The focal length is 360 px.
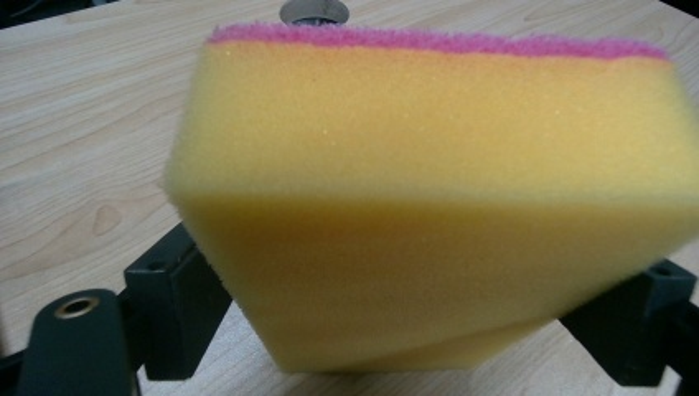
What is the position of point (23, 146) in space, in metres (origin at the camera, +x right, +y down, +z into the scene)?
(-0.161, -0.026, 0.175)

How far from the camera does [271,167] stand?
0.132 feet

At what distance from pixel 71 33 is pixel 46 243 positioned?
0.155m

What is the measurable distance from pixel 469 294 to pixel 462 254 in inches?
0.57

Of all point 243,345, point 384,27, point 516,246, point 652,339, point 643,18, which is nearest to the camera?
point 516,246

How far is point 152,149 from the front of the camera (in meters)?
0.179

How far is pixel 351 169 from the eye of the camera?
0.041 metres

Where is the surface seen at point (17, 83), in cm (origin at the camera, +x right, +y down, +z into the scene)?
(-18.6, -6.4, 19.9)

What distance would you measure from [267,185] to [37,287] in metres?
0.153

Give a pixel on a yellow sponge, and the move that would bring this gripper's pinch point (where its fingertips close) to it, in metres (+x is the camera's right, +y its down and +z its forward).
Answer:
(429, 215), offset (0.000, -0.005, -0.070)

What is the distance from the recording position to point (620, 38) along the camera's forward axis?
0.853 ft

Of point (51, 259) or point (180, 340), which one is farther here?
point (51, 259)

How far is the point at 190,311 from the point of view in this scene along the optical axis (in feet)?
0.235

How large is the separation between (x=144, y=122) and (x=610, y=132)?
8.01 inches

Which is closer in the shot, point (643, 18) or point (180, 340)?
point (180, 340)

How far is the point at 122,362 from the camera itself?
0.163 feet

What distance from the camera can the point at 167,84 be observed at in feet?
0.672

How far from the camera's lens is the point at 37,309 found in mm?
133
